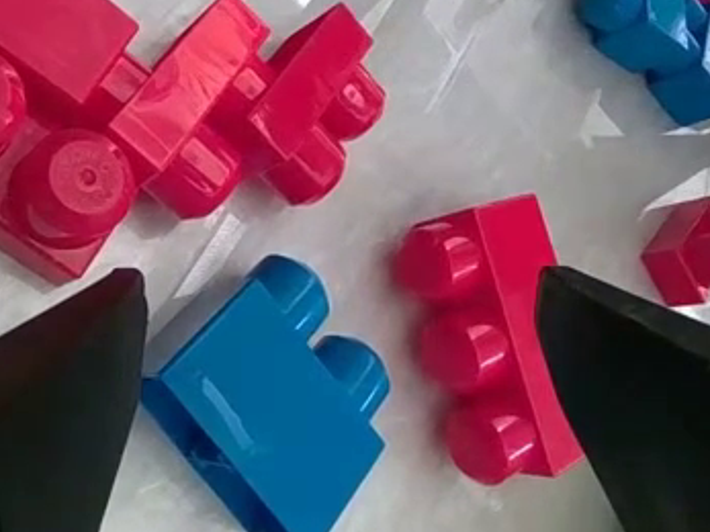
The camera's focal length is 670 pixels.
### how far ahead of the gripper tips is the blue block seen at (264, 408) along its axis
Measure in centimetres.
4.6 cm more.

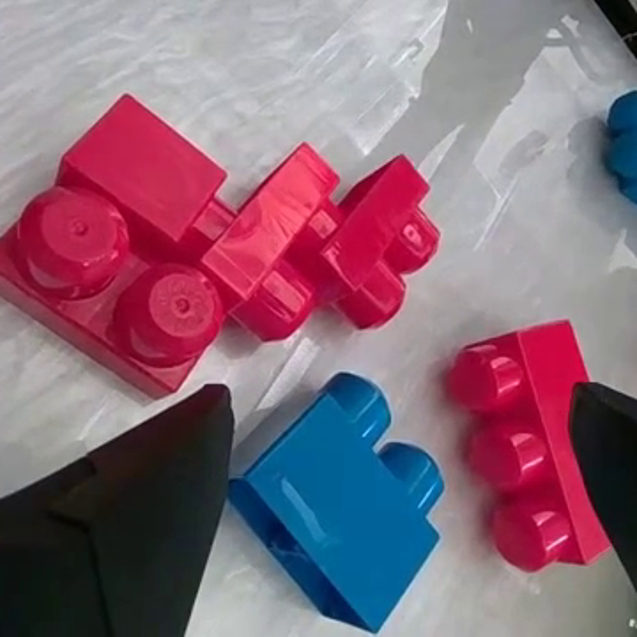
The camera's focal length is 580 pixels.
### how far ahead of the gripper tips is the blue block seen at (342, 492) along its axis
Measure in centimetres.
4.9 cm more.

